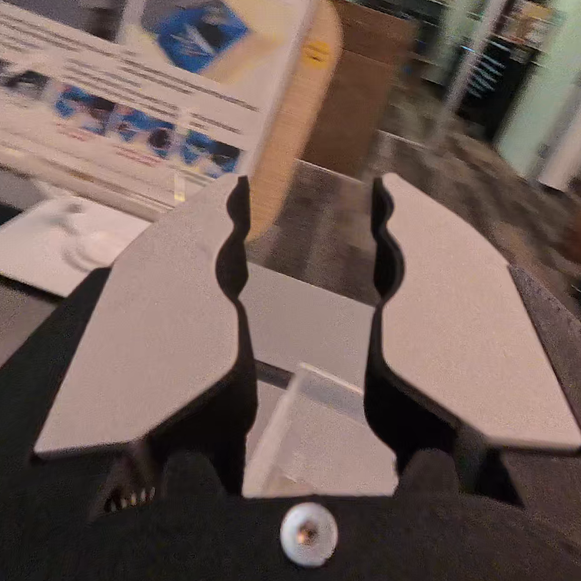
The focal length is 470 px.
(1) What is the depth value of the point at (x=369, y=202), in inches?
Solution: 106 in or so.
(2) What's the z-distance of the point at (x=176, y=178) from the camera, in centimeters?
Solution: 40 cm or so.
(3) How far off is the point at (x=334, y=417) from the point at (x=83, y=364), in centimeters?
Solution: Estimated: 41 cm.
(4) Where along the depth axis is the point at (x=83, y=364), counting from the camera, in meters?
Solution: About 0.08 m from the camera.
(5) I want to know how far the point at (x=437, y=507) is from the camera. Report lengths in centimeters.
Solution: 6 cm.
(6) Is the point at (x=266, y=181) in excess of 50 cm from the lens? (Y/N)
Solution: N.
